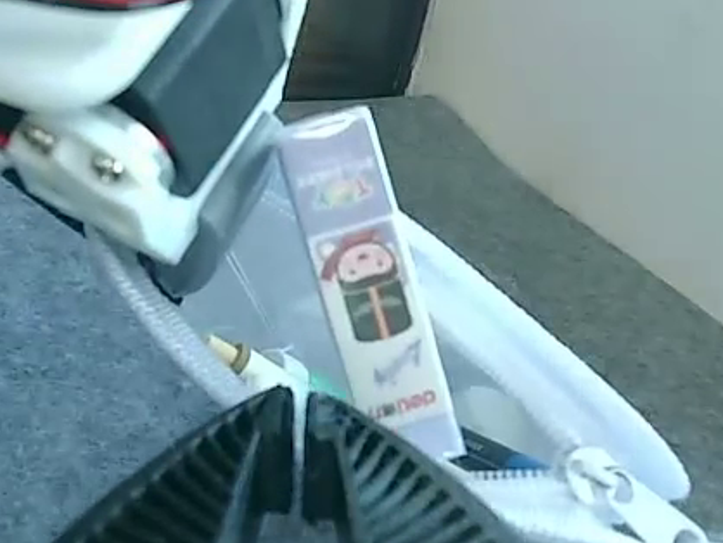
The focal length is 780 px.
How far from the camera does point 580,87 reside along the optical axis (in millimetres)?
567

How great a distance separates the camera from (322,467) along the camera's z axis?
11.5 cm

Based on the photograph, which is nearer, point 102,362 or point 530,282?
point 102,362

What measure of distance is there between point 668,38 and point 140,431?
403 millimetres

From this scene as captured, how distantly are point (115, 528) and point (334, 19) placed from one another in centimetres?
63.9

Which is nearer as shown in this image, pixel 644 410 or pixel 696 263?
pixel 644 410

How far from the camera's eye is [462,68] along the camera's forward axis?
66.6 cm

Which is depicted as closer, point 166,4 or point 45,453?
point 166,4

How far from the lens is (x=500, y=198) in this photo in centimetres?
58.8

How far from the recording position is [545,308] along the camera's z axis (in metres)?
0.47

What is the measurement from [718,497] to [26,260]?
1.173 feet

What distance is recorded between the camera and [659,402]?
1.375 feet

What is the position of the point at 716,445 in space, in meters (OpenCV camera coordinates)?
(0.180, 0.088, 0.399)

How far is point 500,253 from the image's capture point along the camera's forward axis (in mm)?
517

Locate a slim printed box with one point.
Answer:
(367,279)

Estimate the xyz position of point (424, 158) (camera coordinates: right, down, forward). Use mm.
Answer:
(50, -90, 619)

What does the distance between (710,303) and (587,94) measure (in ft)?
0.56

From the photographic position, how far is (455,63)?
2.211ft
